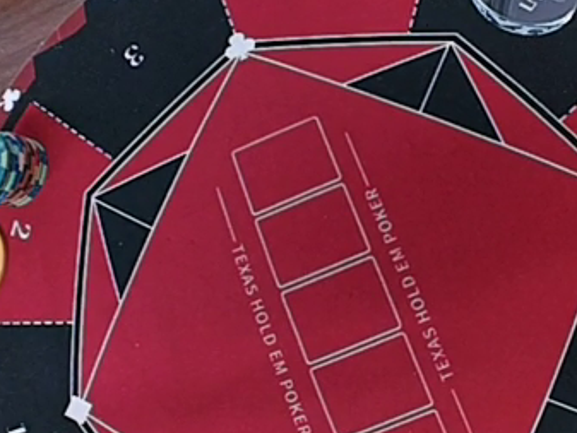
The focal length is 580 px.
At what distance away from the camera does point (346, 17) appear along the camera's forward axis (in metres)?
0.293

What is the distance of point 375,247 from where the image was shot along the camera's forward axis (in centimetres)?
26.1

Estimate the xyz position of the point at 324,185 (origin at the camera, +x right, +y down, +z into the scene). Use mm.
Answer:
(17, -14, 273)

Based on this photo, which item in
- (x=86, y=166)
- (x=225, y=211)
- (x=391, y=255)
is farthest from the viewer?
(x=86, y=166)

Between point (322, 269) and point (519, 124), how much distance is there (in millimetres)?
116

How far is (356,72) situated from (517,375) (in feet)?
0.539

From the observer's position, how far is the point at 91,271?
29.2cm

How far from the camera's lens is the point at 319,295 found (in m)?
0.262

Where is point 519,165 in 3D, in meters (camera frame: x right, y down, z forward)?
(0.107, -0.024, 0.254)

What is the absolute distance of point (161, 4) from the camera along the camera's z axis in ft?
1.059

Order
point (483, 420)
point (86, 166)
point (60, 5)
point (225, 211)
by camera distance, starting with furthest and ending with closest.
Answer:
point (60, 5)
point (86, 166)
point (225, 211)
point (483, 420)

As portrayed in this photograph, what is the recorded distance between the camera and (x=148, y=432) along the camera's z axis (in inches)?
10.46

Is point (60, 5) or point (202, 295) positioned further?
point (60, 5)

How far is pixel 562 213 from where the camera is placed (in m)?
0.244

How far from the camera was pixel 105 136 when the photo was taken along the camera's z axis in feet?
1.013

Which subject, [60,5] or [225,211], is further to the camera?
[60,5]

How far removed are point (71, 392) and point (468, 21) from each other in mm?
280

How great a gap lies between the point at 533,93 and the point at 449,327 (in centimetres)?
12.1

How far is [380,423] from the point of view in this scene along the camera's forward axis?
24.2cm

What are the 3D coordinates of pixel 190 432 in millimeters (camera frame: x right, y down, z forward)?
(-48, 101, 261)

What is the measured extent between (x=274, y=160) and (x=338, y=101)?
1.66 inches

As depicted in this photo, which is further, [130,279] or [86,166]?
[86,166]

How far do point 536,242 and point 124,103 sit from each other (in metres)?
0.226
